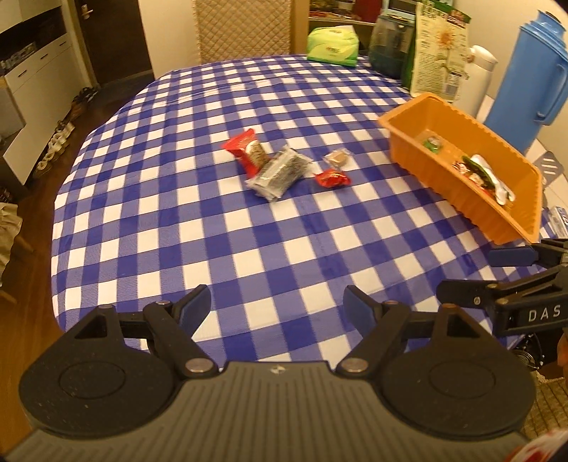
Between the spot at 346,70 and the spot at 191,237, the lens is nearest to the spot at 191,237.
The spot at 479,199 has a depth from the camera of 26 centimetres.
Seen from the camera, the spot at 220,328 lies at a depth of 23 centimetres.
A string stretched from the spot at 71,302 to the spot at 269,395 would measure 31 centimetres.
